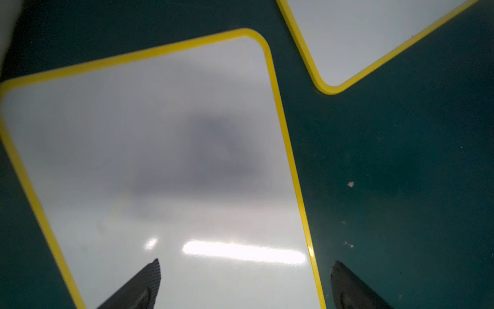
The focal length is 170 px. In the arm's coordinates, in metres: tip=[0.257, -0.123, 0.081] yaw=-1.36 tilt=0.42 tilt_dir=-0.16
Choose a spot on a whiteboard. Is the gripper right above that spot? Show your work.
Whiteboard: pixel (146, 140)
Spot straight below the gripper: (232, 213)
Offset right in the picture ≈ -0.072 m
Offset up in the picture ≈ 0.065 m
Picture right, in the arm's axes = (cos(yaw), sin(yaw)) = (cos(-1.36), sin(-1.36)) = (0.209, -0.978)
Picture up, in the arm's axes = (-sin(yaw), cos(yaw)) = (0.978, 0.209)
Move = offset right * picture right + offset up * picture up = -0.072 * (0.209, -0.978) + 0.065 * (0.978, 0.209) = (0.049, 0.084) m
Goal = tip + move = (0.257, -0.123) + (0.049, 0.084) = (0.306, -0.039) m
Distance to move = sqrt(0.049^2 + 0.084^2) = 0.097 m
Lined up (within 0.02 m)? 0.097 >= 0.02, so no
